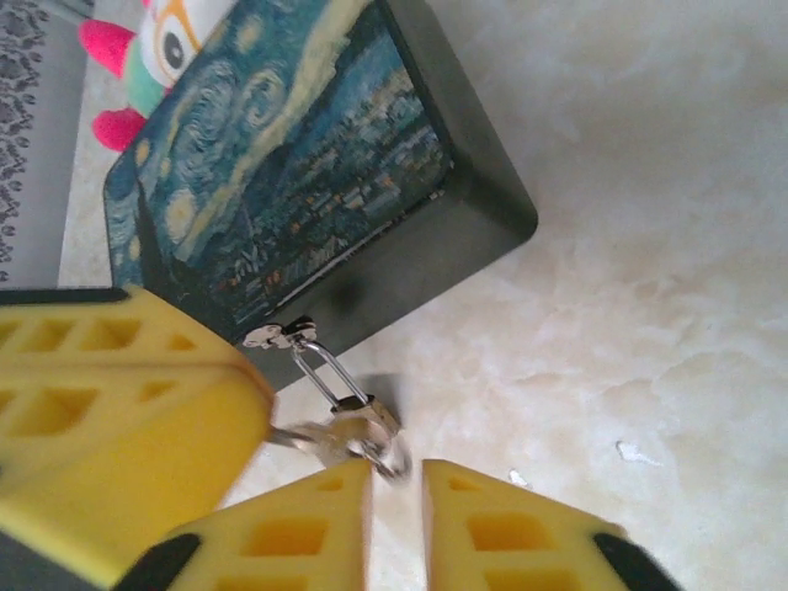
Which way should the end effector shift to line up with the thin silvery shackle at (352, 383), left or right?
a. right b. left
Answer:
b. left
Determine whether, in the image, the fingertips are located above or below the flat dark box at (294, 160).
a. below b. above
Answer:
a. below
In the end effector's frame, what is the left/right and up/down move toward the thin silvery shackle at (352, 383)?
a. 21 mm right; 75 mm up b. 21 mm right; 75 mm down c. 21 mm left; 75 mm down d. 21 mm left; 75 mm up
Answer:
c. 21 mm left; 75 mm down
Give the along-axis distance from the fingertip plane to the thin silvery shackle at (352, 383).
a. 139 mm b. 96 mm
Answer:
a. 139 mm
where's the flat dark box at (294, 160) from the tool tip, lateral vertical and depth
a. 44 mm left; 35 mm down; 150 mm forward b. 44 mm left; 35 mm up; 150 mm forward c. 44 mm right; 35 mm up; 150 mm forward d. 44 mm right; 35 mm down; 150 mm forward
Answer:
b. 44 mm left; 35 mm up; 150 mm forward
